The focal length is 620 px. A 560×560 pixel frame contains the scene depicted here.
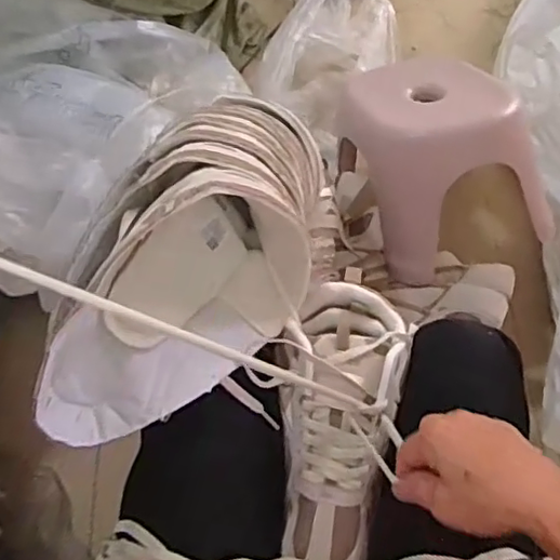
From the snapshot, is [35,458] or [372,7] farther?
[372,7]

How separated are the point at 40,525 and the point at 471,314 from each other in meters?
0.595

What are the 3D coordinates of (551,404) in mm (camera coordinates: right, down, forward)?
(359, 160, 820)

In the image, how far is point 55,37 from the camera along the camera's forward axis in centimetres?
91.3

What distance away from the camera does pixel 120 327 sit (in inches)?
20.15

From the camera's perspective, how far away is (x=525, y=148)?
0.712 metres

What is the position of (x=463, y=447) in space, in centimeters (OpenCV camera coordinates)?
(11.6, 10.2, 40.1)

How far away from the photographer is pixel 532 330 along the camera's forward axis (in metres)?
0.926

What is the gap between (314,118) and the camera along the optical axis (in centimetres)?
104.0

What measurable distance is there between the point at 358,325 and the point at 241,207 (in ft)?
0.517

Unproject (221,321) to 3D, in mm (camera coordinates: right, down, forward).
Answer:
(-48, 32, 554)

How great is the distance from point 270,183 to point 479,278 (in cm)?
38.4

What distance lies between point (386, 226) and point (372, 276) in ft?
0.234

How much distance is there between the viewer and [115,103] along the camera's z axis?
85.2cm

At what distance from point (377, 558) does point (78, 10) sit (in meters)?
0.816

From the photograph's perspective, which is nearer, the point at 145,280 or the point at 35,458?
the point at 145,280

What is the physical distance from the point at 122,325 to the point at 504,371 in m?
0.333

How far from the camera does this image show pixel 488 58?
3.541 feet

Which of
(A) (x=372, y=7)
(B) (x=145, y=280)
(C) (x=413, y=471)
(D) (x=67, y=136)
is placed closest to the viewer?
(C) (x=413, y=471)

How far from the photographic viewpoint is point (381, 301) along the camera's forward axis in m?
0.582

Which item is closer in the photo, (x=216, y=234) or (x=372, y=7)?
(x=216, y=234)

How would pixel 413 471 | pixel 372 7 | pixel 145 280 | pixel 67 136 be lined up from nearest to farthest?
1. pixel 413 471
2. pixel 145 280
3. pixel 67 136
4. pixel 372 7

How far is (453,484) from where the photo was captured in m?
0.396
